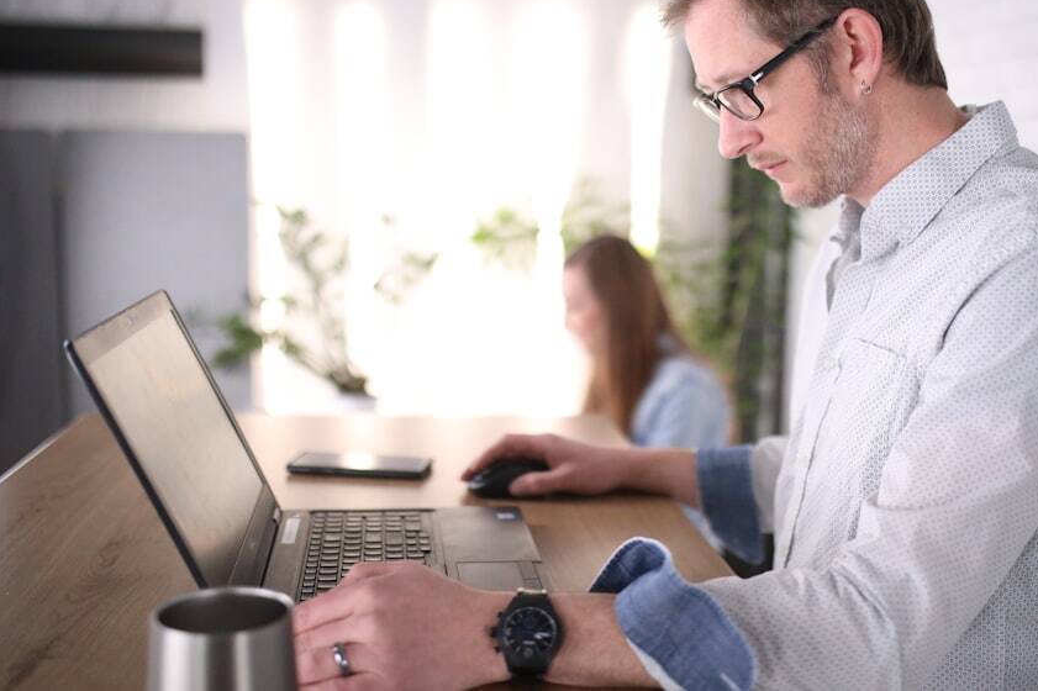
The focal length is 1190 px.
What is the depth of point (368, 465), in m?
1.893
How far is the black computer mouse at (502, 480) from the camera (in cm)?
177.4
